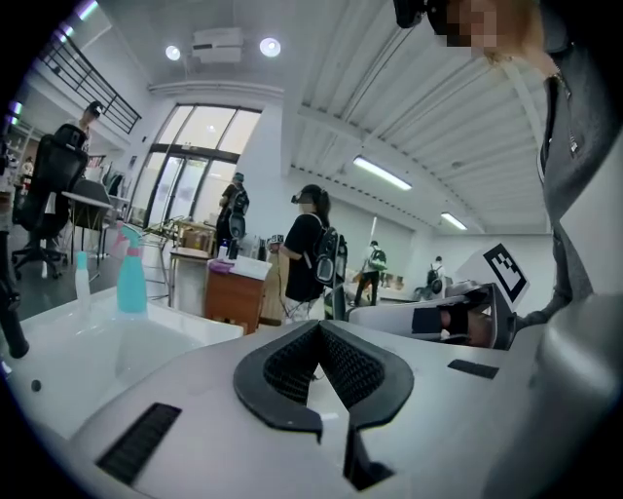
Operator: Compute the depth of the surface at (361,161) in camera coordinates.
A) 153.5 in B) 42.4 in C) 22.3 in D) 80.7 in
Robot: D
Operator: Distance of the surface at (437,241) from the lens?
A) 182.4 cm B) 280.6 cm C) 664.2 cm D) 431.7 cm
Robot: D
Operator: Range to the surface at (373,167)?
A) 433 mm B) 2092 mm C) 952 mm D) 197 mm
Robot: B
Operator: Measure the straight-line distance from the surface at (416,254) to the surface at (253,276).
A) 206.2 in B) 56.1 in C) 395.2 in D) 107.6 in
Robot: A
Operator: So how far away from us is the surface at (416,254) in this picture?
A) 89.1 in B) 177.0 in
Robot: B
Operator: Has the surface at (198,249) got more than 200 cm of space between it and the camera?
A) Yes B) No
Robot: A
